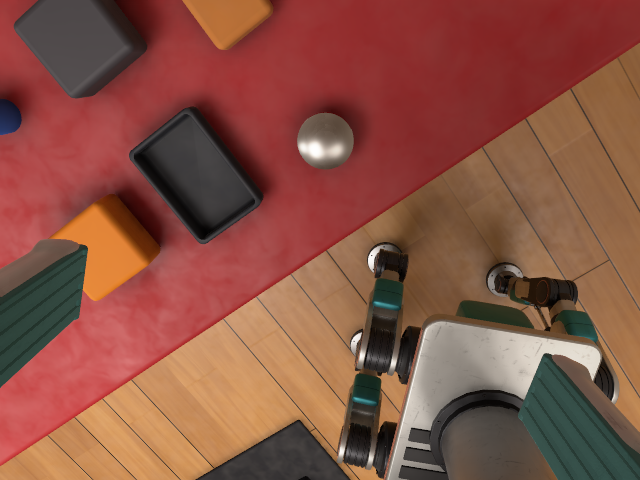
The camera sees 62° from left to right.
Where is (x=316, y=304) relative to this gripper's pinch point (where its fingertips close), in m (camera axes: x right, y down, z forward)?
(-0.008, 0.151, 1.327)

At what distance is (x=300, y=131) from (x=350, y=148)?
0.184ft

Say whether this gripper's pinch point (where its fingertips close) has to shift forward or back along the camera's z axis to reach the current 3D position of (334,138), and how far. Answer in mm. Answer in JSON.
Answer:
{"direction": "forward", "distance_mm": 388}

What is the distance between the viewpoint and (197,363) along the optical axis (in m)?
1.577

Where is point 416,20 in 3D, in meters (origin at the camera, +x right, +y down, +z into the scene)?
(0.099, -0.226, 0.550)

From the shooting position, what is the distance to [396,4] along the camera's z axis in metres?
0.547

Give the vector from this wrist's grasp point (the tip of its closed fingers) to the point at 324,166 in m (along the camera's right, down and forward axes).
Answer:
(0.007, -0.109, 0.406)

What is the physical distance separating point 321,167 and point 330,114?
57mm

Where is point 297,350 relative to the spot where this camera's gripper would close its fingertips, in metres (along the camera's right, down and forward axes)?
(-0.063, 0.290, 1.377)

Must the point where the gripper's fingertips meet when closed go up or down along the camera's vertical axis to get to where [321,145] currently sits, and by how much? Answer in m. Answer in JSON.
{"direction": "up", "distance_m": 0.129}

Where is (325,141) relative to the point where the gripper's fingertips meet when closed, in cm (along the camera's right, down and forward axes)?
(0.8, -13.2, 39.0)

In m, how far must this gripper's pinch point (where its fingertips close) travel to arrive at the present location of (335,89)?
0.450

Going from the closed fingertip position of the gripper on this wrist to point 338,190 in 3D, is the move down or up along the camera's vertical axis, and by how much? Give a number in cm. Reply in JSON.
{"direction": "up", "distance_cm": 8.6}

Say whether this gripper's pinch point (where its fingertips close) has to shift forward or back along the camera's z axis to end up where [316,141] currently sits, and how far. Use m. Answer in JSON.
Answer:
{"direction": "forward", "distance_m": 0.390}

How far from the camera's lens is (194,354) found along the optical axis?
1568 millimetres

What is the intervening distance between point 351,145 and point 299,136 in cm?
5.6

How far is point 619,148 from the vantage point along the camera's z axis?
1322mm

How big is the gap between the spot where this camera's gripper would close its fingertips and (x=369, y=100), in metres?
0.450

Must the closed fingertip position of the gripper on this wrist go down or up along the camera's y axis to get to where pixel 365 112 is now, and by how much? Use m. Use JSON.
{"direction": "up", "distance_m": 0.168}

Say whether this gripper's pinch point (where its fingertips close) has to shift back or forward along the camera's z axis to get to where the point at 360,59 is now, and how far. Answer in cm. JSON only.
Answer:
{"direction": "forward", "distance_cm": 39.5}
